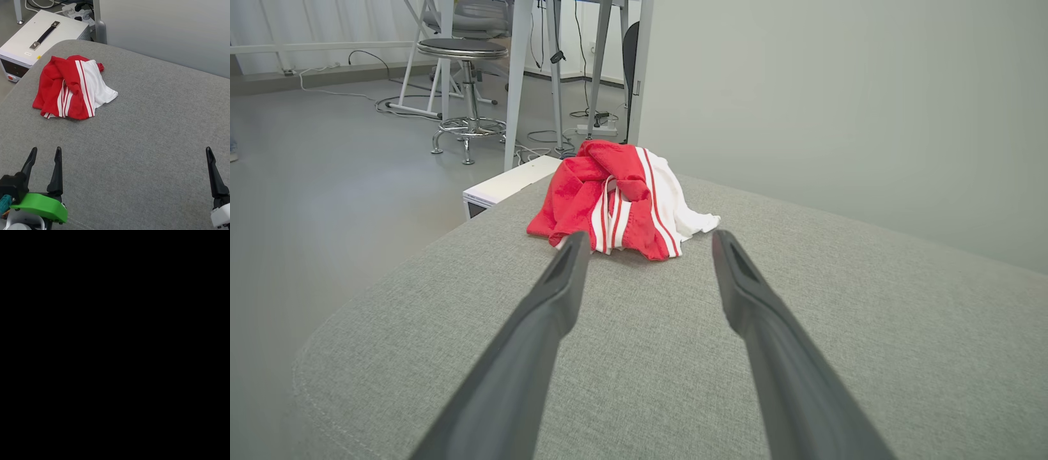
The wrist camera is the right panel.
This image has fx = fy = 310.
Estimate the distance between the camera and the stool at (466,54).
1113 millimetres

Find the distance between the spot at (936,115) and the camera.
537 millimetres

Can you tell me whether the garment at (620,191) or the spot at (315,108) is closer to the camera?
the garment at (620,191)

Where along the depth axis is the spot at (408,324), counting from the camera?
247 millimetres

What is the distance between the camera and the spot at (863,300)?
298 millimetres

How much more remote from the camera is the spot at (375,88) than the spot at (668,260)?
1881 millimetres

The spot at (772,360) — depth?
64 millimetres

